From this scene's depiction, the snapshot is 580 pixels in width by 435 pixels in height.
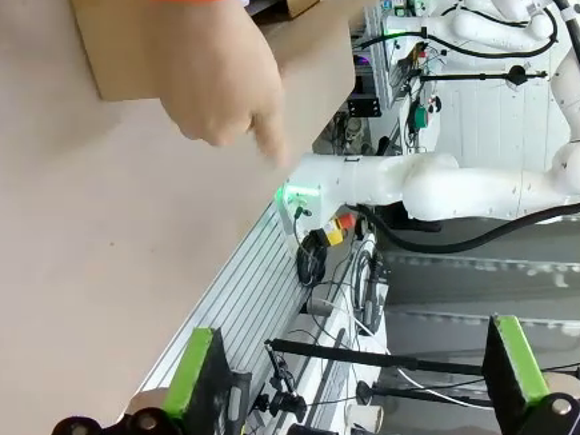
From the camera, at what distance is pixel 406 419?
3.05 metres

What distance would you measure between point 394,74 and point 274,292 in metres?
1.36

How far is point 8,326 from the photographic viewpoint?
0.35 metres

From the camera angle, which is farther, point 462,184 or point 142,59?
point 462,184

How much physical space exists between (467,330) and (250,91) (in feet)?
11.42

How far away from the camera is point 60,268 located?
404 mm

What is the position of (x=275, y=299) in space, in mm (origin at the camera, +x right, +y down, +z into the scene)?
(-35, 190, 1108)

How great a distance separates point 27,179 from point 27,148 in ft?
0.08

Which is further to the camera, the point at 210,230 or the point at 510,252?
the point at 510,252

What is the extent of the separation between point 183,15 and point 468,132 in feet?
11.63

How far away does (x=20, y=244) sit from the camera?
0.36 meters

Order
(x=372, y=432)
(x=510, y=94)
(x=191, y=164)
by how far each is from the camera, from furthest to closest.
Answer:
(x=510, y=94)
(x=372, y=432)
(x=191, y=164)

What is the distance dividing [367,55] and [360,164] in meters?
1.07

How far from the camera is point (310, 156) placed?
110.8cm

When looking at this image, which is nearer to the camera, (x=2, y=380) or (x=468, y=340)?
(x=2, y=380)

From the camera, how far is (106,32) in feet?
1.25

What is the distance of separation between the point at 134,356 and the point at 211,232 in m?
0.20

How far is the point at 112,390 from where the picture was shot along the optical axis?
18.57 inches

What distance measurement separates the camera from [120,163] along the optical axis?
465 millimetres

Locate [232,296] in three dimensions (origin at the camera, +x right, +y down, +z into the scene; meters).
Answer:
(-0.115, 0.159, 0.957)

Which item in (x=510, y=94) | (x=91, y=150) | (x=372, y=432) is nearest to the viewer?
(x=91, y=150)

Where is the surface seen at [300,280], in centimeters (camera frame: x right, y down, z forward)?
(2.6, 16.3, 123.4)

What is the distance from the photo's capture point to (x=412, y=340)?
3461mm
